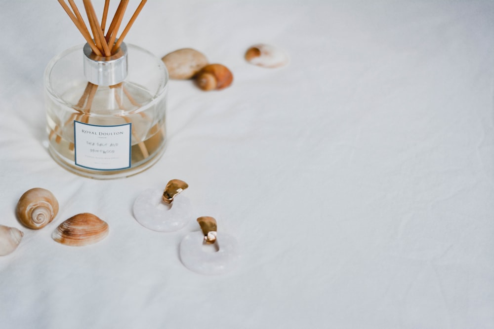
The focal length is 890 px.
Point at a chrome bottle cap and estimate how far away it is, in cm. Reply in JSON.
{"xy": [105, 66], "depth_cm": 64.4}
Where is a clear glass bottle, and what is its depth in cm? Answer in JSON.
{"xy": [105, 111], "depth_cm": 66.2}
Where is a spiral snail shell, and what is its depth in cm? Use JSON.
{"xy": [267, 55], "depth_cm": 83.7}
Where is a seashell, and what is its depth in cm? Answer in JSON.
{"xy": [81, 230], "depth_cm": 63.6}
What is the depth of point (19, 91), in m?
0.751
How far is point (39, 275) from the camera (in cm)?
61.6
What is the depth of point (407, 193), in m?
0.717
